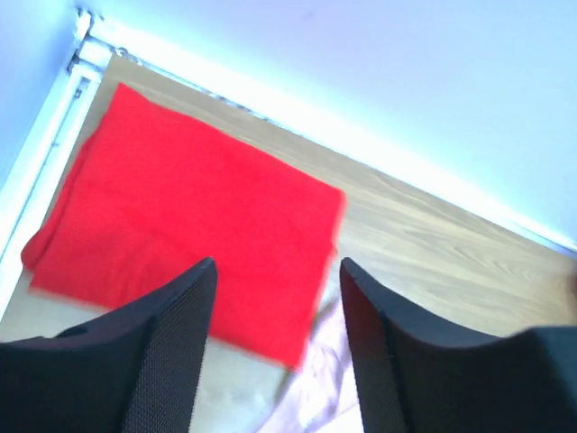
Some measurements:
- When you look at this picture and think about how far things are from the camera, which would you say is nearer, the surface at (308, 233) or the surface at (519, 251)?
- the surface at (308, 233)
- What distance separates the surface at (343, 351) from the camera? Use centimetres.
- 42.9 centimetres
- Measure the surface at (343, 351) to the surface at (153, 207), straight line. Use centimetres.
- 27.7 centimetres
